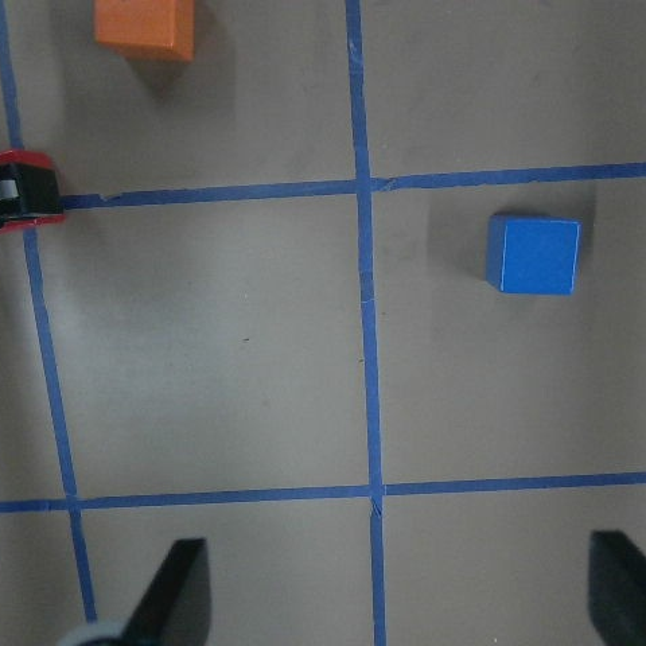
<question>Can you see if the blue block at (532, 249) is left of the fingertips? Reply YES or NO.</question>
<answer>NO</answer>
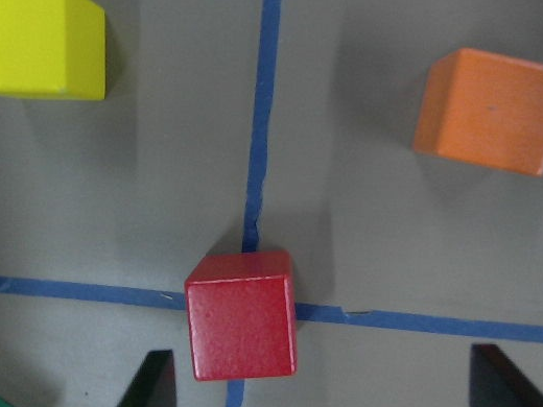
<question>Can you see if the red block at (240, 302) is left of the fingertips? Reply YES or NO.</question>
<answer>YES</answer>
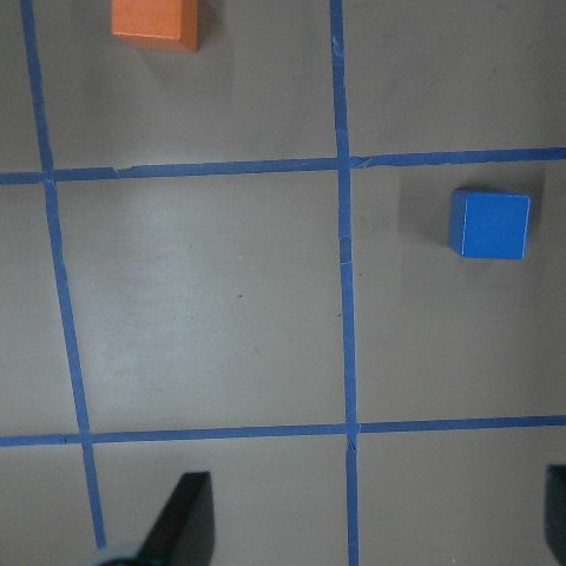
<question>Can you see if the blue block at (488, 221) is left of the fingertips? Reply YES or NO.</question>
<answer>NO</answer>
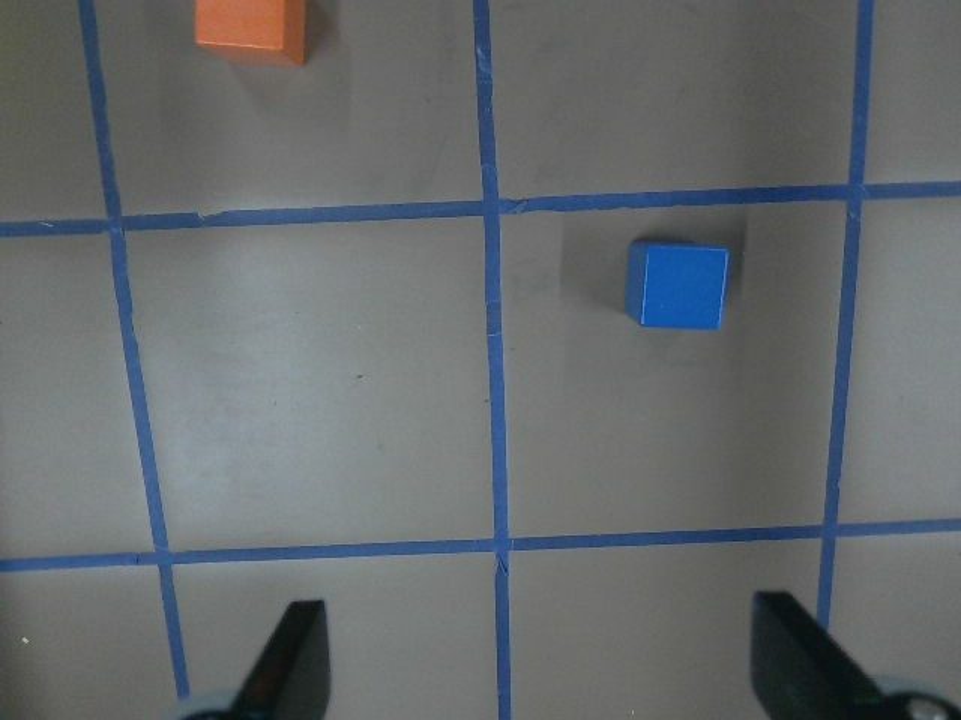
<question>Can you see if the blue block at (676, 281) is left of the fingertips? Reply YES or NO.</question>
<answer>NO</answer>
